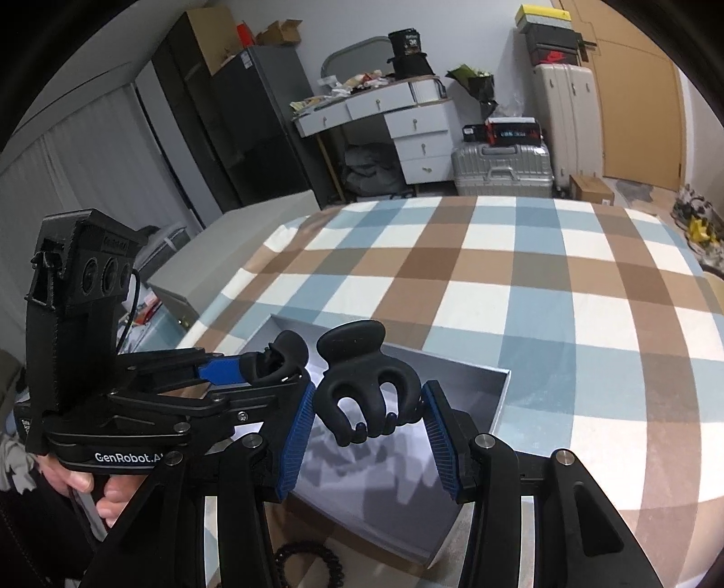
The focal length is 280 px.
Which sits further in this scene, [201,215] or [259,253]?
[201,215]

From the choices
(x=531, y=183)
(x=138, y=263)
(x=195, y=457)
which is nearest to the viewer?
(x=195, y=457)

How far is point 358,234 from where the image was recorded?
42.0 cm

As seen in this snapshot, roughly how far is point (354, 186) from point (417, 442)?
1.843m

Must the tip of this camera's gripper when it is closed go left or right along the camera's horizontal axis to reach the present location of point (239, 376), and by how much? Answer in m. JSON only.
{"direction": "left", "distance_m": 0.085}

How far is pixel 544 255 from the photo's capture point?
26.0cm

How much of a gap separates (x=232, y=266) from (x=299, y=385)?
404mm

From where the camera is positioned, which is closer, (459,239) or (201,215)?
(459,239)

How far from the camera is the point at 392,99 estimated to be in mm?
1151

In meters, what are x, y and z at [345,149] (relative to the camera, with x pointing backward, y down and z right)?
(-1.765, -1.194, -0.180)

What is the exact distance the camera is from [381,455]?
0.552ft

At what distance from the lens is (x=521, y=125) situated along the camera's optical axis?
84.8 cm

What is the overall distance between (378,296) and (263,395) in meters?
0.194

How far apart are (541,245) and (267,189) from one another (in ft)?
7.202

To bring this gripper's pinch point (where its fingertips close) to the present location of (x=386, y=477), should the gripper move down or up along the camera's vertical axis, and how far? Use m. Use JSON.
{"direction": "down", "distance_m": 0.067}

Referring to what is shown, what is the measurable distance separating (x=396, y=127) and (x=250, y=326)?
56.89 inches

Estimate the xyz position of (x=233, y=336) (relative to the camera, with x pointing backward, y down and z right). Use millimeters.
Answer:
(-327, 29, -175)

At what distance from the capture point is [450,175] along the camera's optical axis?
4.550ft

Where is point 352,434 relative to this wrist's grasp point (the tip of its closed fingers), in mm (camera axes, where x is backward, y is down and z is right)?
(33, 8, -8)

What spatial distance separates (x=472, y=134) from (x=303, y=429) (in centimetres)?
143.2

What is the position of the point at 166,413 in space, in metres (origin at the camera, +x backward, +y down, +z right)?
(-0.089, 0.042, -0.086)

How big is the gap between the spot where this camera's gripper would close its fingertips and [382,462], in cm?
7.0

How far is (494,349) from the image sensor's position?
0.666 ft

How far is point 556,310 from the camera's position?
0.206 m

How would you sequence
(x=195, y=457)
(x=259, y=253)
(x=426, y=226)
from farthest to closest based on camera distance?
(x=259, y=253) → (x=426, y=226) → (x=195, y=457)

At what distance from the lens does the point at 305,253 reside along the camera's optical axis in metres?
0.430

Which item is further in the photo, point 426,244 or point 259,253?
point 259,253
